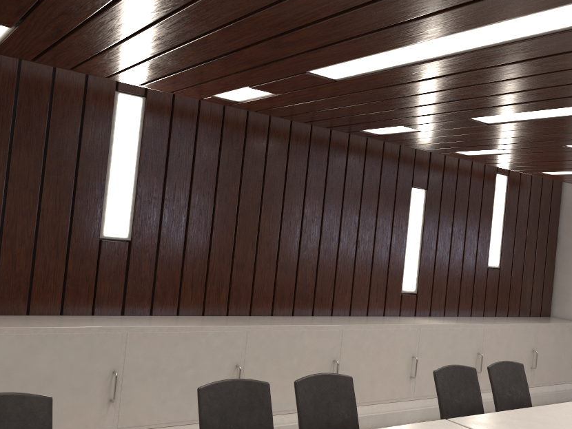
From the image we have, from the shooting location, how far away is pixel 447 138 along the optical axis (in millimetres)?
4727

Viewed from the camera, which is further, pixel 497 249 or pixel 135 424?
pixel 497 249

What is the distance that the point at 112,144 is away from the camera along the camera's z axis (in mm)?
4346

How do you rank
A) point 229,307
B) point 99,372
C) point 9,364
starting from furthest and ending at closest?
point 229,307, point 99,372, point 9,364

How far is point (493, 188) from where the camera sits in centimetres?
685

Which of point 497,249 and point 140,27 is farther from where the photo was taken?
point 497,249

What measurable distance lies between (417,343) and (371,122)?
7.56ft

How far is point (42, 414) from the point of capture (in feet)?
7.45

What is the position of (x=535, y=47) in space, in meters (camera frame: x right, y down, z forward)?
(1.00, -0.67, 2.46)

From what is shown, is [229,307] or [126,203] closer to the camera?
[126,203]

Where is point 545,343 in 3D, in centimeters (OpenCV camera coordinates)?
(287, 143, 683)

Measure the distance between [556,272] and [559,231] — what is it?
0.50m

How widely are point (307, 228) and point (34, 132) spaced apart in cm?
239

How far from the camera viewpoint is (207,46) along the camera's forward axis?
2.88m

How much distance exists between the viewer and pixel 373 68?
119 inches

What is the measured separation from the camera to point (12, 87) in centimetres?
393

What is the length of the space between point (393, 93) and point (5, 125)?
2461 millimetres

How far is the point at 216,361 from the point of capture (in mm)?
4414

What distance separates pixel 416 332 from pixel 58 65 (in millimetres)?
3810

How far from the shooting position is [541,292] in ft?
24.5

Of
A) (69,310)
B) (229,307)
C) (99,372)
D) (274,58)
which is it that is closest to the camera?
(274,58)

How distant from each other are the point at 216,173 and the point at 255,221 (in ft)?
1.72

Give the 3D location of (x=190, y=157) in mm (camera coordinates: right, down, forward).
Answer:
(-735, -440, 4688)
